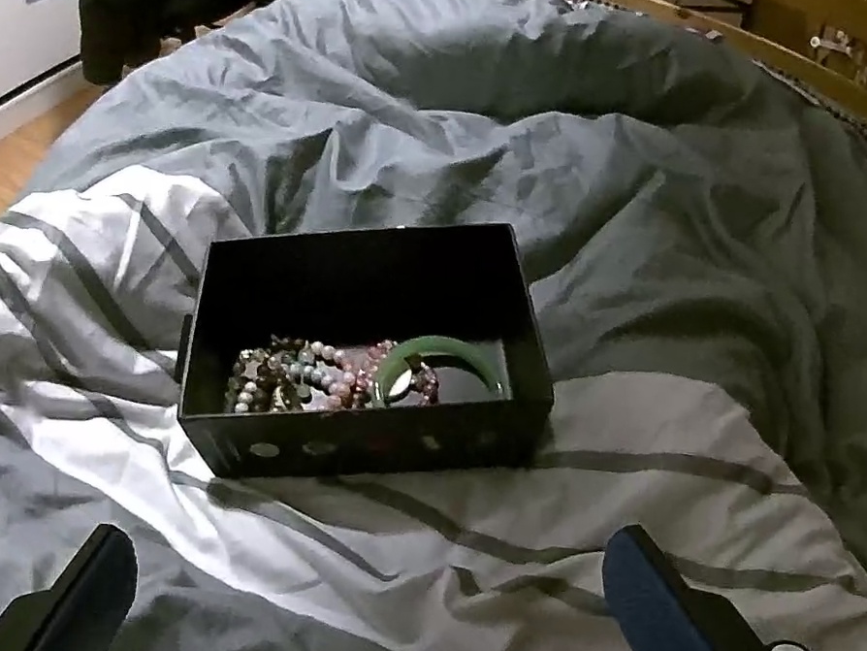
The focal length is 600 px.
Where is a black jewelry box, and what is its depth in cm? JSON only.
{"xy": [342, 289], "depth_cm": 34.4}
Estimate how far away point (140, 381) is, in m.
0.325
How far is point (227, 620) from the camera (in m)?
0.234
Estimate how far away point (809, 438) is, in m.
0.290
